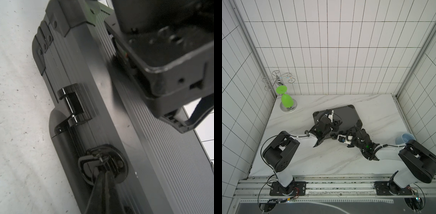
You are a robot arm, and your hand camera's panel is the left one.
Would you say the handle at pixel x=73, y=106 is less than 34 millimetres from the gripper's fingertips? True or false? False
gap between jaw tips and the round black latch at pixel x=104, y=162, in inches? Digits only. 0.4
